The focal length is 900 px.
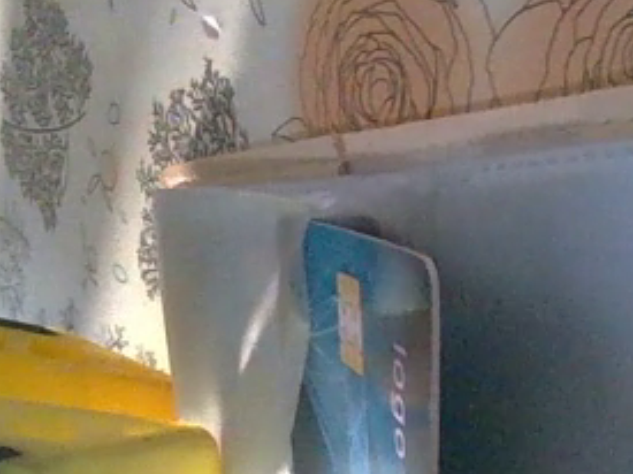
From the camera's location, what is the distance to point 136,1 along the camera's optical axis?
0.180 meters

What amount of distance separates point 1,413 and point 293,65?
67mm

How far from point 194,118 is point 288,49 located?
0.035 meters

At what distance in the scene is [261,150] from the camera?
0.148 metres

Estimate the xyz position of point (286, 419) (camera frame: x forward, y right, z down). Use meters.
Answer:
(0.133, -0.004, 0.027)

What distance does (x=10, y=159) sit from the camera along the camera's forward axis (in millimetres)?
265

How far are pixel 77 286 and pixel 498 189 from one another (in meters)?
0.155

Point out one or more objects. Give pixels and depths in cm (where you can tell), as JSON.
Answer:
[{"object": "blue credit card", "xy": [374, 403], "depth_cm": 10.8}, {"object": "clear sleeve", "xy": [224, 325]}]

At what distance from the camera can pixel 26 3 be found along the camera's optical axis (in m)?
0.235

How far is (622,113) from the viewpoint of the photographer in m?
0.087

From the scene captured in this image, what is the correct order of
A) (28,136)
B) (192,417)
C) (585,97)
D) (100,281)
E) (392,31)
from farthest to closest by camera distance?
(28,136), (100,281), (192,417), (392,31), (585,97)

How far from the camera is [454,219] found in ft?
0.340

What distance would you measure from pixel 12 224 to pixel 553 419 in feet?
0.693

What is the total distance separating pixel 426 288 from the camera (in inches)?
3.72

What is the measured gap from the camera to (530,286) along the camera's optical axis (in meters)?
0.095

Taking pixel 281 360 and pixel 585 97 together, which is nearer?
pixel 585 97

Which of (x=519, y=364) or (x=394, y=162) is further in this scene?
(x=394, y=162)

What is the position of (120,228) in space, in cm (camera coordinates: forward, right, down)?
(20.2, -4.2, -0.1)
